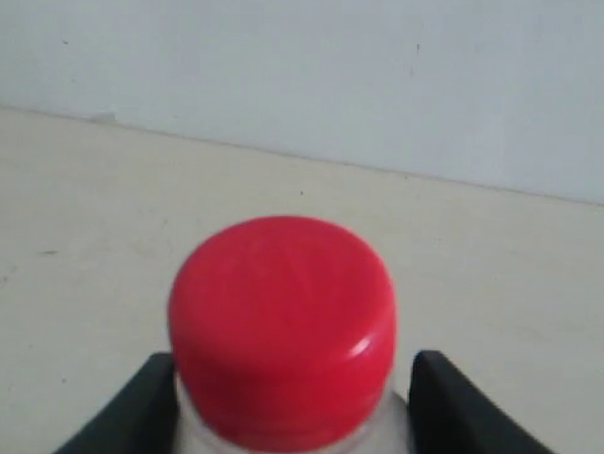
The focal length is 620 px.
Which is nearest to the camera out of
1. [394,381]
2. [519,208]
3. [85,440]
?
[85,440]

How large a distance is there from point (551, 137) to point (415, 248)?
0.360 feet

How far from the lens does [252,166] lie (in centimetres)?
43.4

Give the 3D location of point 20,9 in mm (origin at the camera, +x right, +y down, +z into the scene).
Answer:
(-176, -136, 393)

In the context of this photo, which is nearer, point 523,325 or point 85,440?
point 85,440

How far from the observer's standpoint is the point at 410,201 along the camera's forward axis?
0.418 metres

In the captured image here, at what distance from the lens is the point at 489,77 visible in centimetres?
36.9

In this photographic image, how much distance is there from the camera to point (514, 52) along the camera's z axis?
355mm

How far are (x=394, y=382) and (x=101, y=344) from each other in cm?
15.9

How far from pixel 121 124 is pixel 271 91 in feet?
0.400

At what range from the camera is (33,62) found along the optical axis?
1.393 ft

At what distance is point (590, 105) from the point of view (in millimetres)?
371

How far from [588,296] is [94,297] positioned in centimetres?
28.9

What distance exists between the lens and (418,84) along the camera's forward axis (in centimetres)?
38.2

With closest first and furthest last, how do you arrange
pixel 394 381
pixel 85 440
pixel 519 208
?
1. pixel 85 440
2. pixel 394 381
3. pixel 519 208

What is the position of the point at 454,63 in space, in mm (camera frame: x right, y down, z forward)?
(89, -96, 368)

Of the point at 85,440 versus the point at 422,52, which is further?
the point at 422,52

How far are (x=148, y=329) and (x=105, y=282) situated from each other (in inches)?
1.71

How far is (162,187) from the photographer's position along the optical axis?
0.419m

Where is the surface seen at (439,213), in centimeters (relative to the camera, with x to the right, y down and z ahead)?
(9.1, -0.9, 41.2)

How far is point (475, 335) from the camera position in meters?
0.350

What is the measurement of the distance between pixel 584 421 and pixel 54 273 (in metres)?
0.303
